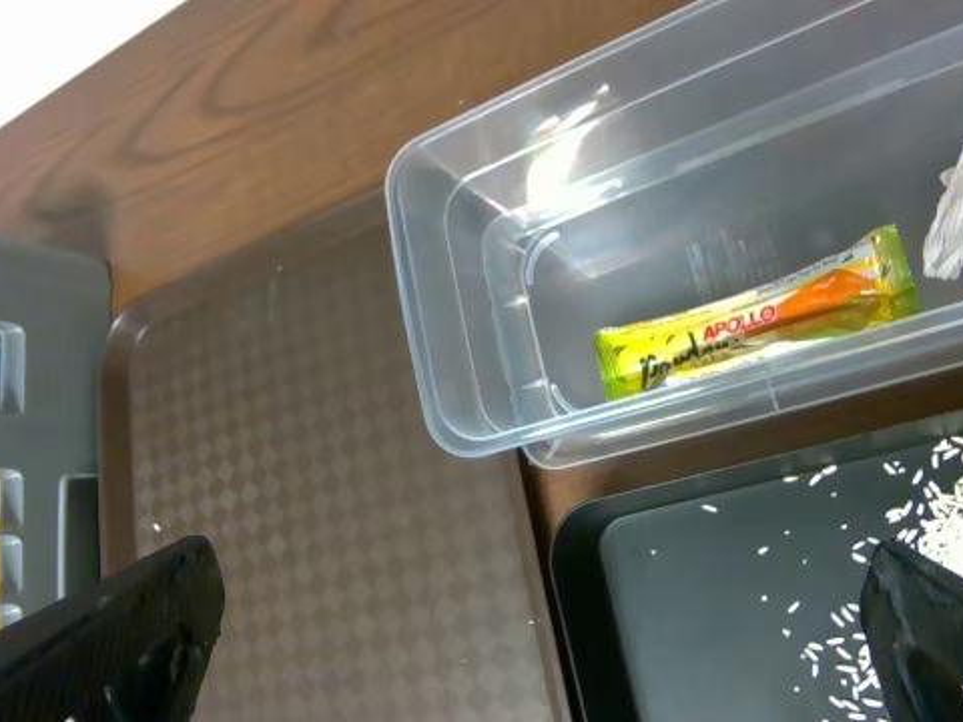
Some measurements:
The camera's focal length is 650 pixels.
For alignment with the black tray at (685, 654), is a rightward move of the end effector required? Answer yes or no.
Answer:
Yes
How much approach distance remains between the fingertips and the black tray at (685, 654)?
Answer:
I'd say 13.5 cm.
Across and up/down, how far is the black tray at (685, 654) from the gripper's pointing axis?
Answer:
Shift 6.6 cm to the right and 16.7 cm down.
